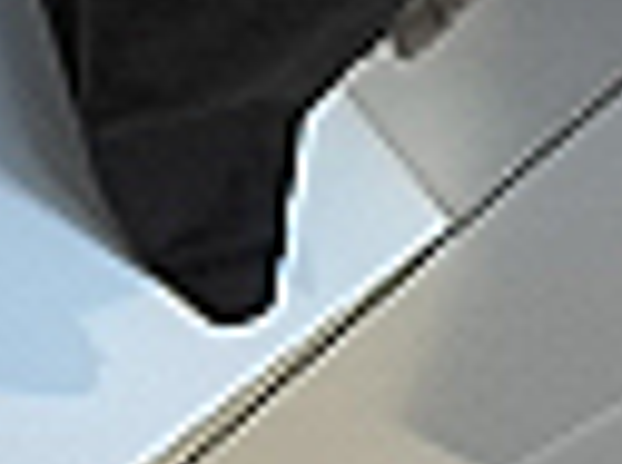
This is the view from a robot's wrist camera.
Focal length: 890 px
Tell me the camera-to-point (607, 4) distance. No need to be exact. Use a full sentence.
Looking through the camera, point (607, 4) is about 31 cm away.

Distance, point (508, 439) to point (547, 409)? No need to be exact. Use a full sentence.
Measured point to point, point (508, 439) and point (547, 409) are 3 cm apart.

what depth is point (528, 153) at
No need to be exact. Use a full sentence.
The estimated depth of point (528, 153) from the camera is 34 cm.

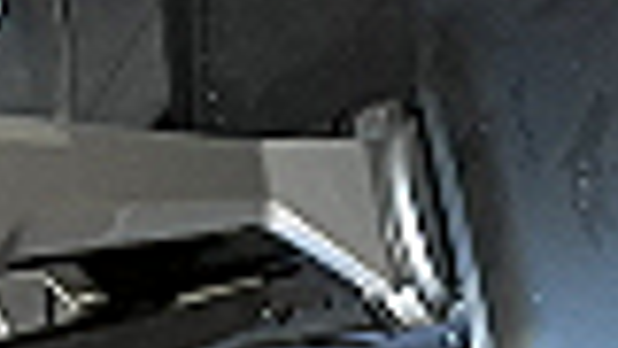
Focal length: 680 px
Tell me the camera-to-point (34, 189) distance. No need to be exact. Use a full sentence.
Looking through the camera, point (34, 189) is about 17 cm away.

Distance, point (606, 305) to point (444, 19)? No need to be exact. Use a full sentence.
Measured point to point, point (606, 305) and point (444, 19) are 20 cm apart.

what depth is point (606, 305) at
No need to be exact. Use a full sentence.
The estimated depth of point (606, 305) from the camera is 36 cm.

